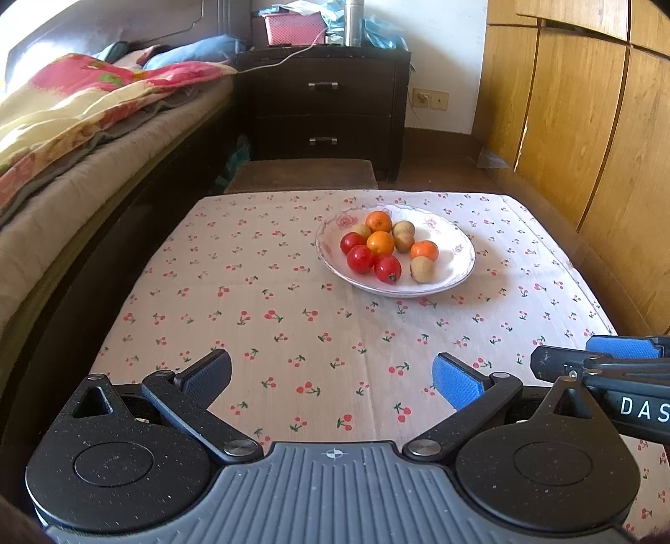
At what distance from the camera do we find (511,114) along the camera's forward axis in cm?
95.5

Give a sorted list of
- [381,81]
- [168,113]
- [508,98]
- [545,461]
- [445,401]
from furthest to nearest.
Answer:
[508,98]
[381,81]
[168,113]
[445,401]
[545,461]

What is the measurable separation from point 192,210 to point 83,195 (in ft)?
0.719

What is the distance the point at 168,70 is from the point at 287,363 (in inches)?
31.66

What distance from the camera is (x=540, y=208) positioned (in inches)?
35.19

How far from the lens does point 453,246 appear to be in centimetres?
36.9

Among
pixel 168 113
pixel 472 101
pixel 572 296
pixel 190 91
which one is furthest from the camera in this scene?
pixel 472 101

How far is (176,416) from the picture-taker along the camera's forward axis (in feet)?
0.226

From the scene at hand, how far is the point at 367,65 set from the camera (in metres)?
0.815

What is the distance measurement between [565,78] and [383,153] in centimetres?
71.2

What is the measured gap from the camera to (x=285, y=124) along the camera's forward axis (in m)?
0.943

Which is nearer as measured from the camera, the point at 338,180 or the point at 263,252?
the point at 263,252

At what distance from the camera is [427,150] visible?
54.04 inches

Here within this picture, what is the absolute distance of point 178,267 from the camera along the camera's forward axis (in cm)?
35.5

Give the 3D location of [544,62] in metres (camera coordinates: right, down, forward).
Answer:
(0.705, -0.743, 0.672)

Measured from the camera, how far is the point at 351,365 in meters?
0.267

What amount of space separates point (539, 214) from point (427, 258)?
0.867 meters

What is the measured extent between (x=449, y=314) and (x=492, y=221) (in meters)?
0.235

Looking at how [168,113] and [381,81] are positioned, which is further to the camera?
[381,81]

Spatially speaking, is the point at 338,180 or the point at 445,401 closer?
the point at 445,401

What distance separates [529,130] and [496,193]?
309mm

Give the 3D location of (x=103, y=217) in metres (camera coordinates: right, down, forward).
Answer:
(-0.309, -0.089, 0.328)

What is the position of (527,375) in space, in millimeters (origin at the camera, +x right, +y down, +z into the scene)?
(184, 88, 248)
